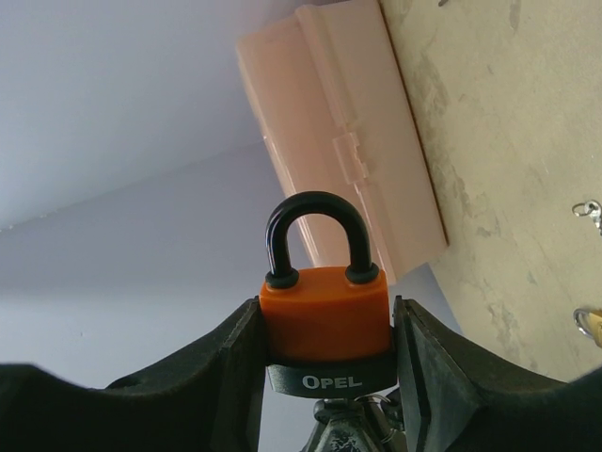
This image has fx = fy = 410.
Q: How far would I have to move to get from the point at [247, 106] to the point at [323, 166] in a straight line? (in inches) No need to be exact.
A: About 13 in, straight-line.
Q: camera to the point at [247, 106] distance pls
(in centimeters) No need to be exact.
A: 85 cm.
